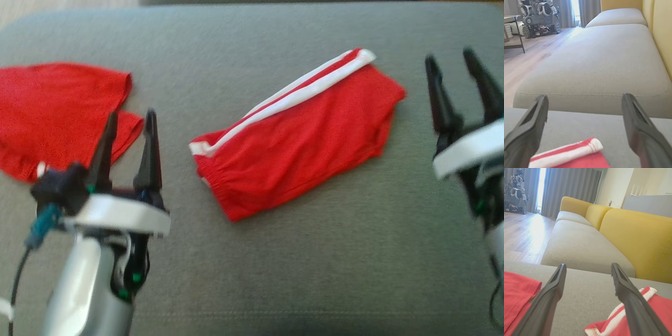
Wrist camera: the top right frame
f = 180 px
1. The surface at (639, 128) vs the grey sofa seat near (601, 63): is the first one farther from the camera?
No.
2. Q: distance between the surface at (613, 10) and the grey sofa seat near (601, 63)? Reply in plain English.
The estimated distance from the grey sofa seat near (601, 63) to the surface at (613, 10) is 182.7 centimetres.
3. How far is the surface at (556, 11) from me, looking through this camera? Reply in plain English.
The surface at (556, 11) lies at roughly 328.6 centimetres from the camera.
4. How long would a straight line from the surface at (583, 164) to the surface at (596, 135) be? Reply in plain English.
The surface at (596, 135) lies at a distance from the surface at (583, 164) of about 9.1 centimetres.
5. Relative to the surface at (596, 135), how far back does the surface at (613, 10) sit? Reply in plain English.
Measured from the camera, the surface at (613, 10) sits behind the surface at (596, 135) by 196.8 centimetres.
